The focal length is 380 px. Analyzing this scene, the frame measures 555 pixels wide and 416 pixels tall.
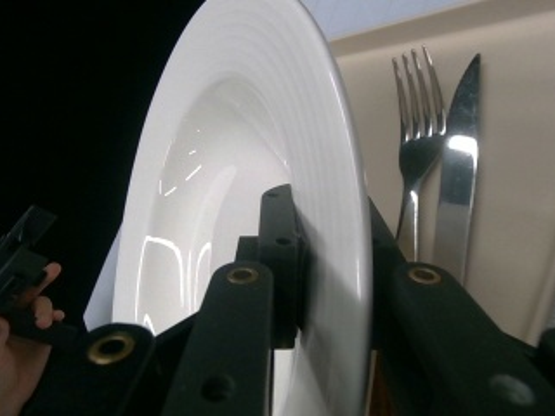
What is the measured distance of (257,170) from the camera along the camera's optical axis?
16.4cm

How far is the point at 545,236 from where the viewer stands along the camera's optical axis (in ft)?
0.416

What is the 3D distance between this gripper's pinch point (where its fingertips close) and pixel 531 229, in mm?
82

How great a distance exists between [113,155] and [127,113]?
0.087 meters

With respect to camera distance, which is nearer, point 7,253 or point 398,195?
point 398,195

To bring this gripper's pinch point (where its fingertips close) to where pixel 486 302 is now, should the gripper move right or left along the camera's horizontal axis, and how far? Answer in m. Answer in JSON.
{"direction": "right", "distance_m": 0.067}

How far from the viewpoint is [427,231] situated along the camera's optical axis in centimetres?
16.5

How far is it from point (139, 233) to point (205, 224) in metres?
0.049

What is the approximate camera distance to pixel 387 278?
0.075 metres

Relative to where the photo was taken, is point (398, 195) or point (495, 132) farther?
point (398, 195)

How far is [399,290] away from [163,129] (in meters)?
0.167

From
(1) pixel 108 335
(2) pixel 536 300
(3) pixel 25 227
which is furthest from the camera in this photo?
(3) pixel 25 227

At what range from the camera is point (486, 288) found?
0.455 feet

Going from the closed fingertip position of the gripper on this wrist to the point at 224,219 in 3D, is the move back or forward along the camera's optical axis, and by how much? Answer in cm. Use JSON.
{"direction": "forward", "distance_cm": 7.2}

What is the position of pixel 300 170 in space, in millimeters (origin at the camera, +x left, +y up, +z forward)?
(-6, 9, 91)

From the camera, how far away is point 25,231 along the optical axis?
13.75 inches

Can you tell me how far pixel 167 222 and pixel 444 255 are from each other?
14.2cm

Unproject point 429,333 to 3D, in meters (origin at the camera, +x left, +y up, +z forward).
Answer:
(-0.023, -0.019, 0.057)

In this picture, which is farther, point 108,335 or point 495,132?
point 495,132

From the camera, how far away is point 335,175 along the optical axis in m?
0.078

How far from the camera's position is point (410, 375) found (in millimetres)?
65

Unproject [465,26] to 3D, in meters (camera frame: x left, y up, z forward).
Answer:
(-0.091, 0.087, 0.179)

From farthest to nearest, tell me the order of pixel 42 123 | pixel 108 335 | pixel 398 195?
1. pixel 42 123
2. pixel 398 195
3. pixel 108 335

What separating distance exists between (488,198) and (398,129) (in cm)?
6.4

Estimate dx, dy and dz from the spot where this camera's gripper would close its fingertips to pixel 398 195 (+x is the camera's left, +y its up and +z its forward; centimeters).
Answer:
(-4.9, 1.3, 7.1)

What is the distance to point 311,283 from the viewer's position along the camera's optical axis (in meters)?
0.081

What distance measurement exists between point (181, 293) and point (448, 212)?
0.465 ft
